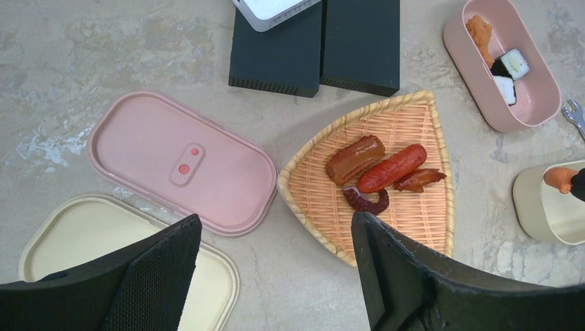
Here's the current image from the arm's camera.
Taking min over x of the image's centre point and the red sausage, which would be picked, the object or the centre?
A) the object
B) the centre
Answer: B
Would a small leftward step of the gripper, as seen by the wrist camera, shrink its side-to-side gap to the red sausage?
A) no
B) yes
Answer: A
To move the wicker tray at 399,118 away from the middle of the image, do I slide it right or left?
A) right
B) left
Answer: A
